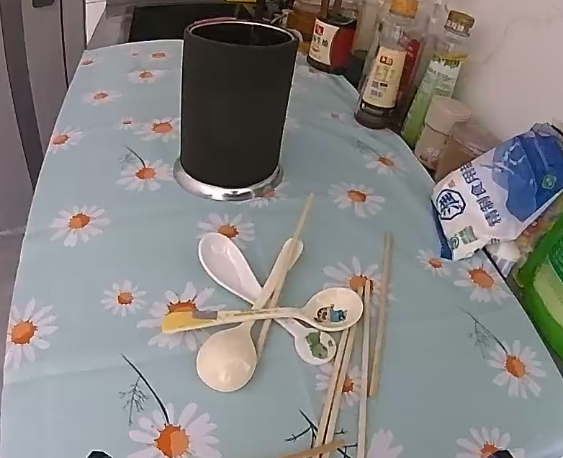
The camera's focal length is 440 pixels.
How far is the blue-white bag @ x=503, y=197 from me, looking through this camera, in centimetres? 43.1 cm
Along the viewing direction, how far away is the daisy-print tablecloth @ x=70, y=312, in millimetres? 330 mm
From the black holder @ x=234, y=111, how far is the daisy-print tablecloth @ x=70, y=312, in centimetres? 22.7 cm
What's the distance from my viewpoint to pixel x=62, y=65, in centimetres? 125.9 cm
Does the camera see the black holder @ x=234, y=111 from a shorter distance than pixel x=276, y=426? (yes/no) No
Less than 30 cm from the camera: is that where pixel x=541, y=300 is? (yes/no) No
